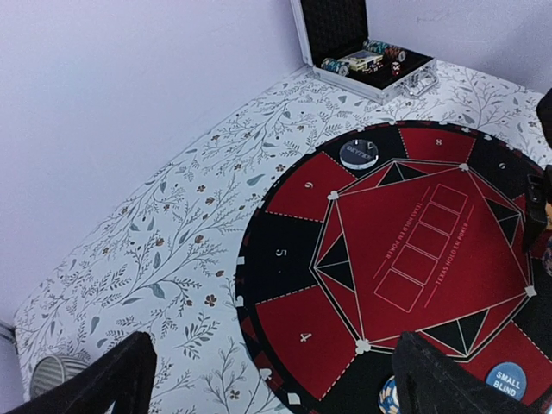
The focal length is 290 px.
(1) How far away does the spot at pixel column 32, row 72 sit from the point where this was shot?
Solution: About 12.9 in.
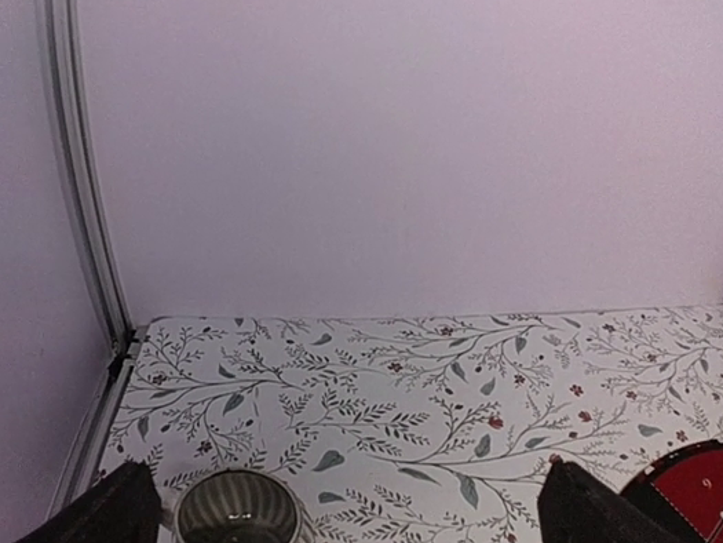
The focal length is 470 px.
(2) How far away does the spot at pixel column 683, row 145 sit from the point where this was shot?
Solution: About 18.8 in.
